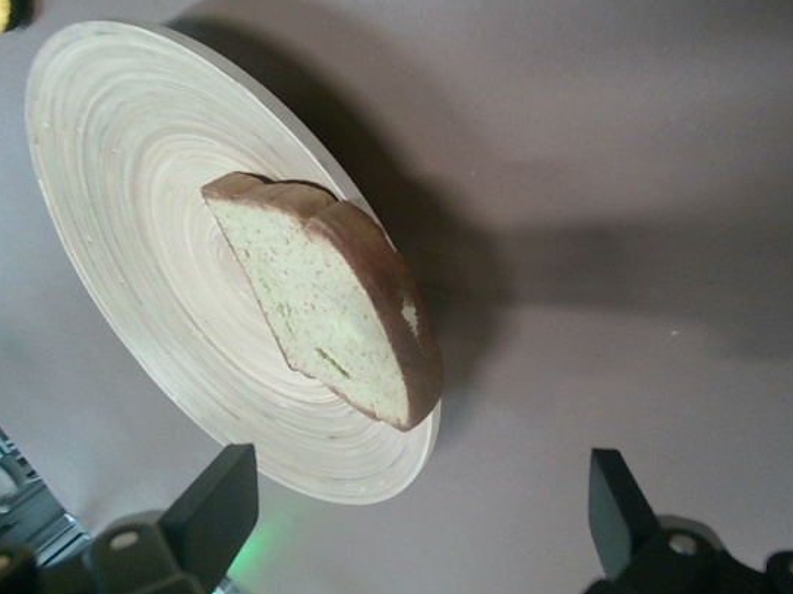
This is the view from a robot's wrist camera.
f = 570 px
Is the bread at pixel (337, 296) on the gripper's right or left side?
left
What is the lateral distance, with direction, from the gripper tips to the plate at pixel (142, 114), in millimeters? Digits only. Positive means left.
159
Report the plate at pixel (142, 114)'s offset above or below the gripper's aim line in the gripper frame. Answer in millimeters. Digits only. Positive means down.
-118
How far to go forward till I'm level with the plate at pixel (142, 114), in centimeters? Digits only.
15.0
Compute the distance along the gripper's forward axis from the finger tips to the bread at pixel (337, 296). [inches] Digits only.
2.5
